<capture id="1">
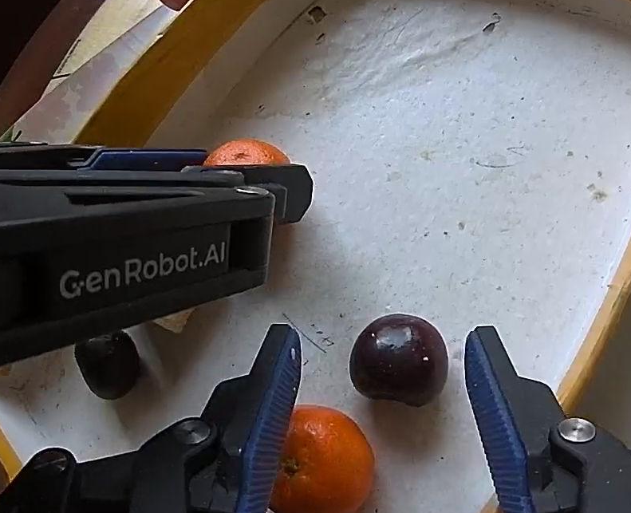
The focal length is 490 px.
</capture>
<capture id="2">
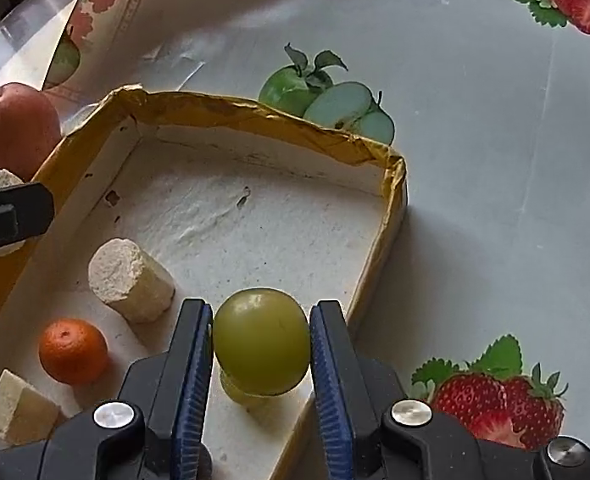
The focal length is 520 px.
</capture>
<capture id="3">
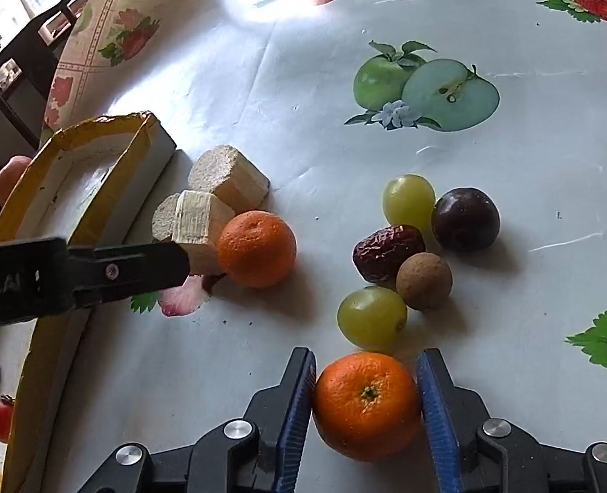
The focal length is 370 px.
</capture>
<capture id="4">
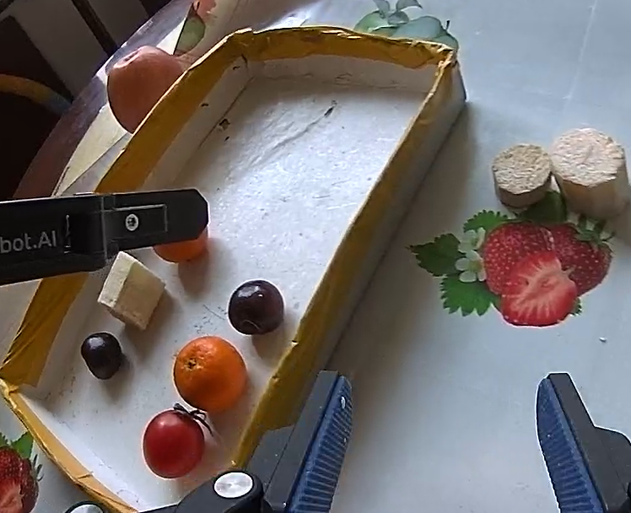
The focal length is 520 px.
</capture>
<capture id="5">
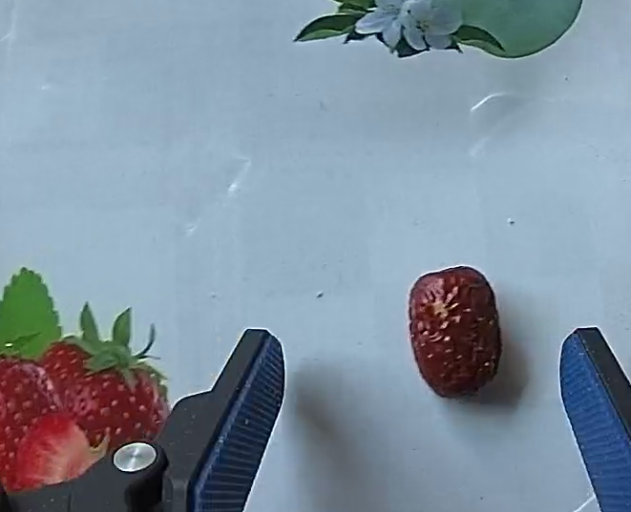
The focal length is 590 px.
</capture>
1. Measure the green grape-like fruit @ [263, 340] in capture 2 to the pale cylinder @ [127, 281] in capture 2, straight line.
It's about 151 mm.
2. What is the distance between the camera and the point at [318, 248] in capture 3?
It's about 178 mm away.
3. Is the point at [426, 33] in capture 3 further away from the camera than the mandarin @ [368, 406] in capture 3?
yes
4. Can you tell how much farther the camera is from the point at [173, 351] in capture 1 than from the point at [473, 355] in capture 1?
71 mm.
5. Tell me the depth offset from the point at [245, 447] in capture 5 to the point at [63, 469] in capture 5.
About 29 mm.
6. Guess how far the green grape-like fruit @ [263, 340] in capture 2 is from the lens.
Approximately 118 mm.
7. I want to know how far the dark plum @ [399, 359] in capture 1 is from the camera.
Approximately 131 mm.
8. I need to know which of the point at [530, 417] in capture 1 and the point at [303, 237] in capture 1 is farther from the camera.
The point at [303, 237] in capture 1 is further.
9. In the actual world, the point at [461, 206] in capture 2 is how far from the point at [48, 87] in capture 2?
That's roughly 317 mm.
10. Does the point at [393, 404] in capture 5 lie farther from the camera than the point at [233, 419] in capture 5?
yes
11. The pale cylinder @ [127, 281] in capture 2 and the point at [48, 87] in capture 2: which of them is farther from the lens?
The point at [48, 87] in capture 2 is the farther one.
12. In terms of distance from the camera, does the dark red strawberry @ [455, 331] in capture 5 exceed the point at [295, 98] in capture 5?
no
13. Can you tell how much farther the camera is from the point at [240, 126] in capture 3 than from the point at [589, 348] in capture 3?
149 mm.
